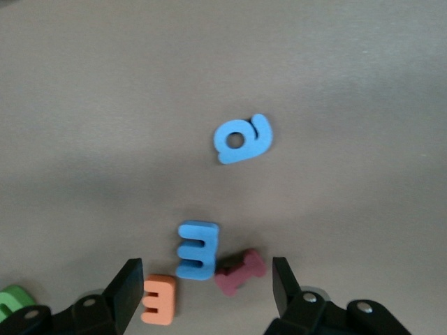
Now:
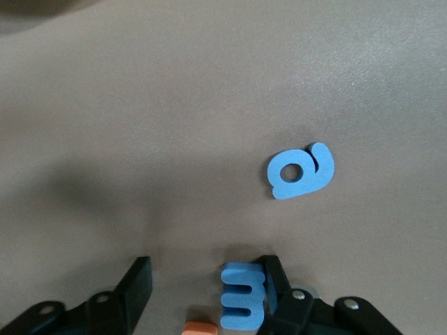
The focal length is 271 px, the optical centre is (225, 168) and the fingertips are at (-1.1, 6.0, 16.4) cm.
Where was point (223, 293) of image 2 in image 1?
[179, 246]
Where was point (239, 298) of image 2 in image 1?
[194, 251]
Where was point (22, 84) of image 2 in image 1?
out of view
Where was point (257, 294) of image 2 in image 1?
[209, 249]
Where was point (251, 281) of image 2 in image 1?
[205, 237]
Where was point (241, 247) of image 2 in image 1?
[196, 207]
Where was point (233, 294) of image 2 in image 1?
[189, 247]
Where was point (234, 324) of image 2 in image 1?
[188, 274]
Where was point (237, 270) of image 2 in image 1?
[193, 227]
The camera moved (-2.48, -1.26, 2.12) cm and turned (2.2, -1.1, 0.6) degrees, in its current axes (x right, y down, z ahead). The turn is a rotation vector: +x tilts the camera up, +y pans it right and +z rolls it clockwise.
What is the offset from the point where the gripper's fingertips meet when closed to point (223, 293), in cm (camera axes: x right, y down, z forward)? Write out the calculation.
Match in image 1: (179, 246)
Lens distortion: small
Corrected for the turn = (179, 246) rotated by (-2.2, 1.1, -0.6) degrees = (185, 258)
Disparity in x = 185 − 223 = -38 px
Pixels from centre = 185 − 225 = -40 px
Depth = (focal length × move right − pixels from centre × move ahead) / disparity = (271 × (-2.48) − (-40) × 2.12) / (-38) = (-672.08 − (-84.8)) / (-38) = -587.28 / (-38) = 15.5 cm
Right of the camera = (x − centre x) × depth / focal length = (223 − 225) × 15.5 / 271 = -0.1 cm
Down from the camera = (y − centre y) × depth / focal length = (293 − 168) × 15.5 / 271 = 7.1 cm
From the fingertips = (right, down, depth) − fingertips = (-0.1, 7.1, 15.5) − (-1.1, 6.0, 16.4) = (1.0, 1.1, -0.9) cm
Between the fingers? maybe
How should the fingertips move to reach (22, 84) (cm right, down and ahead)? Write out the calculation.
Match in image 1: out of view, so can't triangulate
Estimated depth ≈ 14.9 cm
Right of the camera ≈ -11.3 cm
Down from the camera ≈ -4.7 cm
From the fingertips = (right, down, depth) − fingertips = (-11.3, -4.7, 14.9) − (-1.1, 6.0, 16.4) = (-10.2, -10.7, -1.5) cm
Between the fingers? no
